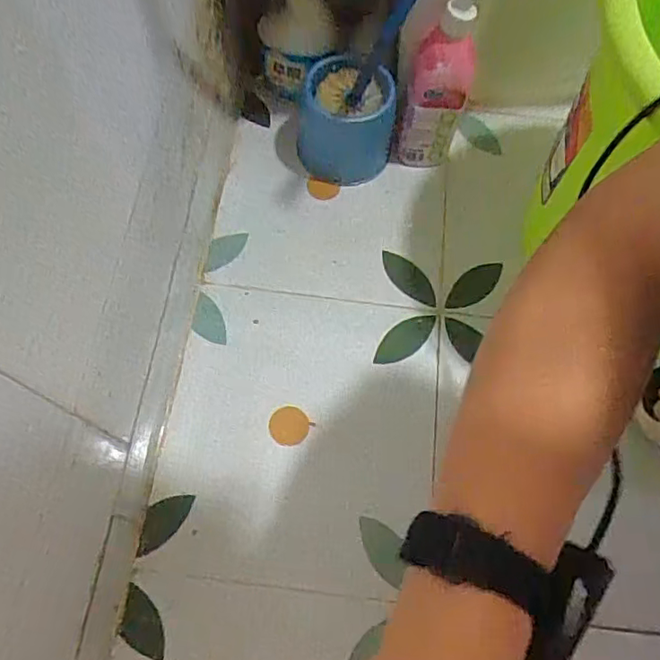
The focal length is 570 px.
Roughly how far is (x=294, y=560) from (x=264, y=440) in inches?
4.62

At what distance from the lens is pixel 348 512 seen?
549 mm

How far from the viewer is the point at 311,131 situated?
670 mm

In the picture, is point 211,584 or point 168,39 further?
point 211,584

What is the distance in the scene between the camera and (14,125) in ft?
1.39

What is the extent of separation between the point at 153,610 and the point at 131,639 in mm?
28

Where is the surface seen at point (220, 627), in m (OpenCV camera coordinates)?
(-0.099, 0.267, 0.510)

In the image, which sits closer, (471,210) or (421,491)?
(421,491)

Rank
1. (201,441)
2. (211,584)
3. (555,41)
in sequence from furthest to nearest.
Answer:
(555,41) → (201,441) → (211,584)

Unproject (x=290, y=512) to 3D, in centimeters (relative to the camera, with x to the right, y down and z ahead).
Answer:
(-3.8, 17.6, 54.7)

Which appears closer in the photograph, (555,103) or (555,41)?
(555,41)

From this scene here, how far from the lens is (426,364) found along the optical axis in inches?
23.82

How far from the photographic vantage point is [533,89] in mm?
703

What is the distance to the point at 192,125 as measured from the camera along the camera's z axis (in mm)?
561

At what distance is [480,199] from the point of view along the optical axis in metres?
0.80

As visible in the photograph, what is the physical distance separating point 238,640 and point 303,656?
6.0cm

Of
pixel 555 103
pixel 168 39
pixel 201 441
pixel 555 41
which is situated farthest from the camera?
pixel 555 103

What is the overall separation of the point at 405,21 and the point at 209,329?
36.8cm

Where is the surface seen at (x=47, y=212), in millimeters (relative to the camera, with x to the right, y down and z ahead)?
(-236, -97, 472)

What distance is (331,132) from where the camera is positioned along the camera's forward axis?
2.107 ft

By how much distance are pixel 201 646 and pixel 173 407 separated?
8.77 inches

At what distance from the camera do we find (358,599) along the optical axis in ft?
1.72

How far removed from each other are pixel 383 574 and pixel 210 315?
31.5 cm
